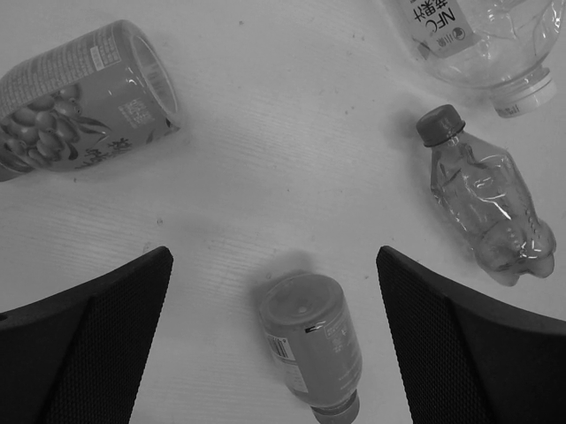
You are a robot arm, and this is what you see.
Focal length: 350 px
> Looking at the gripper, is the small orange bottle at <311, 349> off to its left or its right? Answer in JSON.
{"value": "right"}
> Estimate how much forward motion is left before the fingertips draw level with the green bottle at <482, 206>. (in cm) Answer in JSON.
{"value_cm": 9.7}
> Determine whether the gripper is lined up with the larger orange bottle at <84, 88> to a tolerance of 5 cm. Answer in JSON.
{"value": false}
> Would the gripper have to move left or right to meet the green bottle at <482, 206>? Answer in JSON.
{"value": "right"}
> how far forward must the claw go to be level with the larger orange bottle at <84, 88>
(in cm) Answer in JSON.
{"value_cm": 7.5}
